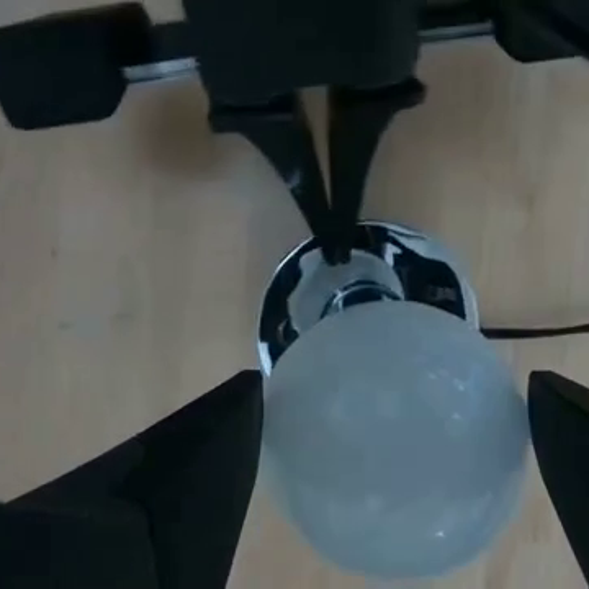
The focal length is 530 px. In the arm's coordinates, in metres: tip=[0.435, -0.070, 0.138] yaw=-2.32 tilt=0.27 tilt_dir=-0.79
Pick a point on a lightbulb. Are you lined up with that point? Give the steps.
Lightbulb: at (391, 416)
Spot straight below the gripper: (394, 387)
Gap right in the image ≈ -0.002 m
Gap up in the image ≈ -0.004 m
Image right, in the arm's axes = (cos(yaw), sin(yaw)) = (cos(-2.32), sin(-2.32)) = (-0.681, -0.732)
Image up, in the arm's axes = (-sin(yaw), cos(yaw)) = (0.732, -0.681)
Move = gap right × image right + gap up × image up = -0.002 × (-0.681, -0.732) + (-0.004) × (0.732, -0.681) = (-0.002, 0.004) m
Goal = tip + move = (0.435, -0.070) + (-0.002, 0.004) = (0.433, -0.066) m
Distance to move = √((-0.002)² + 0.004²) = 0.004 m
Lined up (within 0.02 m)? 0.004 < 0.02, so yes
